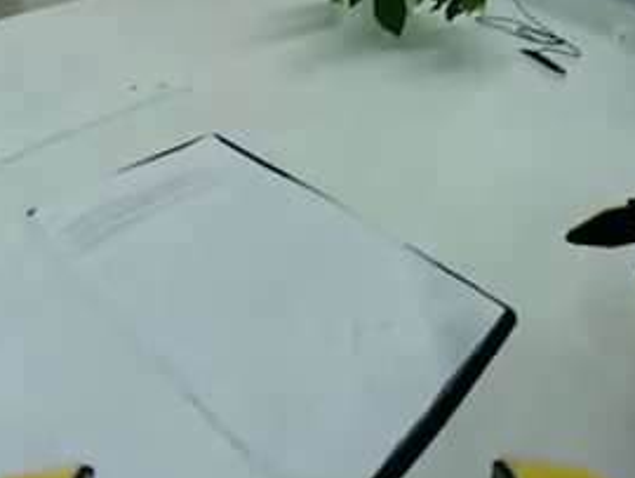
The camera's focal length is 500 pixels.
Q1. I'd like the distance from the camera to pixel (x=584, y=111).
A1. Estimated at 27.9in.

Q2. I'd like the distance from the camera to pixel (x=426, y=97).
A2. Estimated at 24.5in.

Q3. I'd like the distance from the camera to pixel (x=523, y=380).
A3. Estimated at 11.2in.

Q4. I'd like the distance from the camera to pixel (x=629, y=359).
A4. Estimated at 12.0in.

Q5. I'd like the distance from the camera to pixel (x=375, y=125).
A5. Estimated at 20.8in.

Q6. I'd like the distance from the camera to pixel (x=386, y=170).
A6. Estimated at 17.9in.

